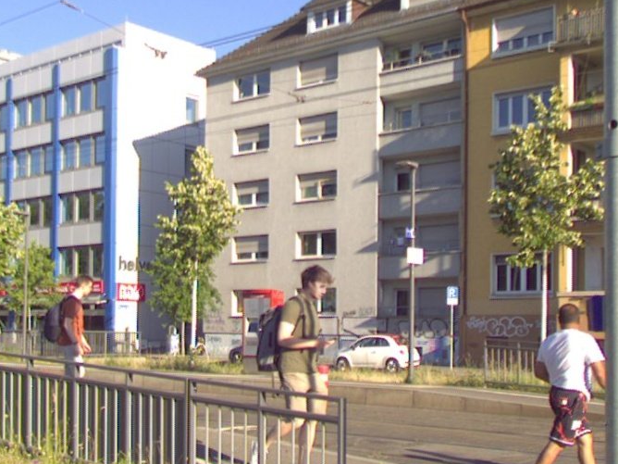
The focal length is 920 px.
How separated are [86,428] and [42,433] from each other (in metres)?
0.63

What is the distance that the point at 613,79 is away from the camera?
17.1ft

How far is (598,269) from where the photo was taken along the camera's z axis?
121 ft

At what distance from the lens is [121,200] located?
180 feet

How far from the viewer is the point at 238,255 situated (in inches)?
1899

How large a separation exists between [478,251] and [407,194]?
14.2 feet

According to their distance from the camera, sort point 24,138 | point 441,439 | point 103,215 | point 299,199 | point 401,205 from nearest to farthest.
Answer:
point 441,439, point 401,205, point 299,199, point 103,215, point 24,138

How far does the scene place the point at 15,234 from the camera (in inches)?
1248

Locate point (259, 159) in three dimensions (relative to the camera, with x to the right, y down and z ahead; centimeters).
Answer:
(-261, -357, 4763)

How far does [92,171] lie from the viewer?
55.4 m

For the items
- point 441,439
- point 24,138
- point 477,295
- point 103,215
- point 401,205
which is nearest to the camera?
point 441,439

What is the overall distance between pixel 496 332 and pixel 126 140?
26705 millimetres

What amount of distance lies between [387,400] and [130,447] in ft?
32.5

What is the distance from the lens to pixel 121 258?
54563mm

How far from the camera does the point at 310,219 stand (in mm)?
45427

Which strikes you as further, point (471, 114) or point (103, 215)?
point (103, 215)

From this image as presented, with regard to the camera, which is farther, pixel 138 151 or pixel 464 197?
pixel 138 151

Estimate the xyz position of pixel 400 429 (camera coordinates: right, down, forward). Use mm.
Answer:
(1293, 2749, 13272)

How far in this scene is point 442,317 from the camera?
42.2m

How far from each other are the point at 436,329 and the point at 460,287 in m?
2.08

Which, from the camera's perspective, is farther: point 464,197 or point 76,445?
point 464,197

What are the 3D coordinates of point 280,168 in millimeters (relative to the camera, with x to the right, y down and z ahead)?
(-1475, -3079, 46726)

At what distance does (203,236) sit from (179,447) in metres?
19.2
